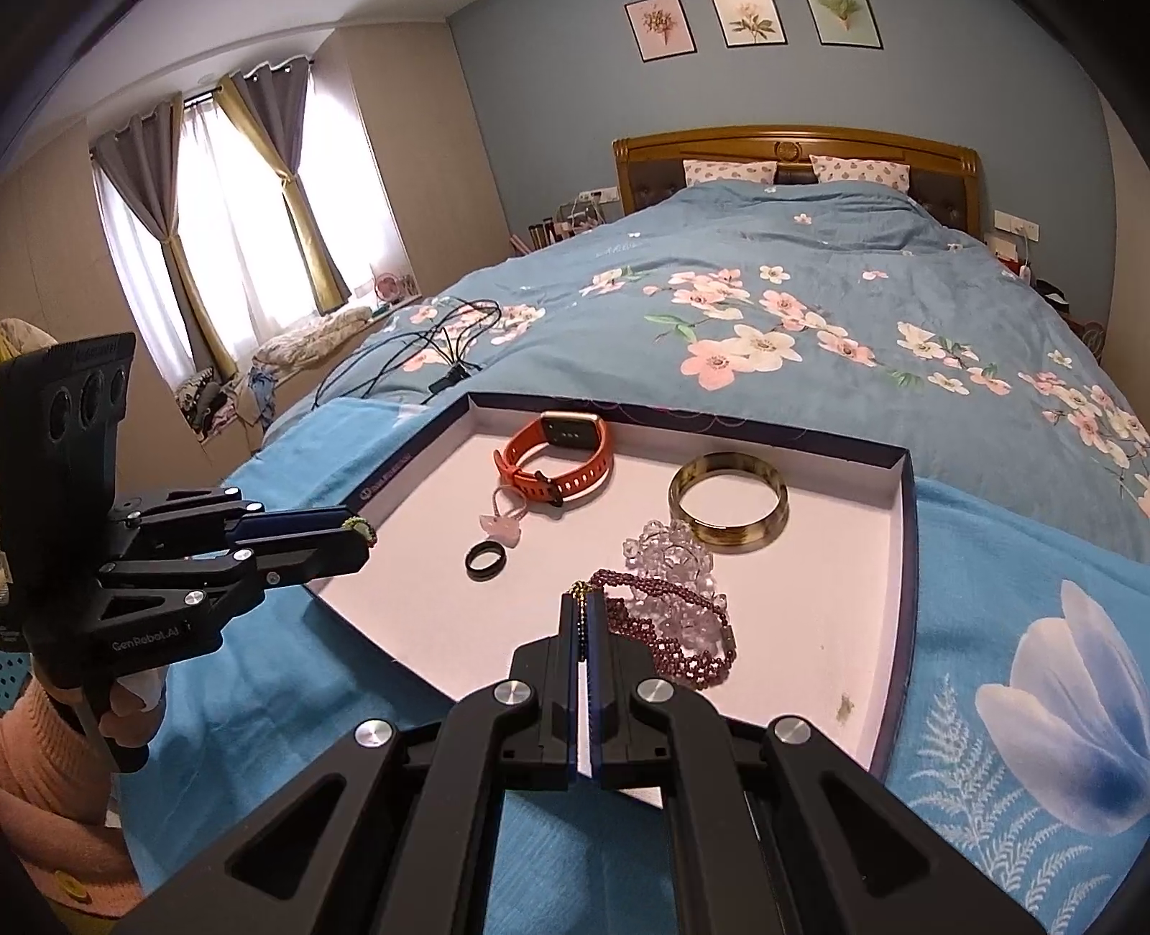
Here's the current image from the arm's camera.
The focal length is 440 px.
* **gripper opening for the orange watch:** 65 millimeters
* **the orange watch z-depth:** 274 millimeters
